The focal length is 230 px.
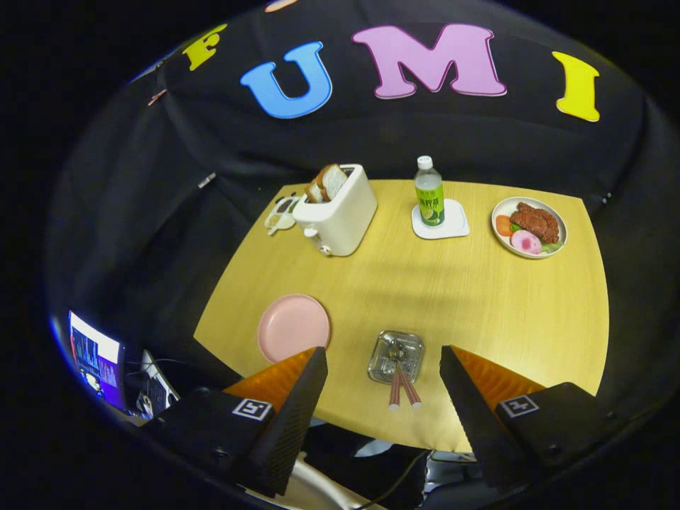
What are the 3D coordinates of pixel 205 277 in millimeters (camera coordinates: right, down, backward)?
(-732, 124, -1098)

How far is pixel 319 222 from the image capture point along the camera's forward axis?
50.1 centimetres

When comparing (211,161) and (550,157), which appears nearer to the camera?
(550,157)

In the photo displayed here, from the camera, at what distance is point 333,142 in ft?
2.366

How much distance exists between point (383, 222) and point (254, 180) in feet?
2.553

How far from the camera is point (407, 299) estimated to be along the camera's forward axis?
18.22 inches

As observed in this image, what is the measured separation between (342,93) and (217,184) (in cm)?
84.0

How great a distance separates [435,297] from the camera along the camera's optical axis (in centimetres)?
43.6

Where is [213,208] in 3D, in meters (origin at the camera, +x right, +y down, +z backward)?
(-0.679, -0.279, -1.077)

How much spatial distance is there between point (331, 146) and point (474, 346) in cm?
79.9

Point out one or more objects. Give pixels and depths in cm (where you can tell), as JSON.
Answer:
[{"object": "wire cutlery holder", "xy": [388, 353]}, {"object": "pink plate", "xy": [293, 326], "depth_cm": 52.9}, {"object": "bottle", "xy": [429, 191], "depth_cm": 44.2}, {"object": "white toaster", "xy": [337, 212], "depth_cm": 50.0}, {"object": "wooden table", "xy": [465, 297], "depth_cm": 40.6}, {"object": "lit screen", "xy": [95, 358]}]

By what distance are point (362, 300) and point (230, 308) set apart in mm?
438

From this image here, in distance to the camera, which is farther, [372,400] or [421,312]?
[421,312]

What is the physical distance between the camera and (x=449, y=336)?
0.375m

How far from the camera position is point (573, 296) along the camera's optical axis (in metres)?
0.284

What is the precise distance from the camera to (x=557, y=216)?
37.2 centimetres

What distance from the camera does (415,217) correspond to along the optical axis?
0.582 meters

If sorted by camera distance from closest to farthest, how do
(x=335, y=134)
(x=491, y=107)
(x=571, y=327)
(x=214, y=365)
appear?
(x=571, y=327) → (x=491, y=107) → (x=335, y=134) → (x=214, y=365)
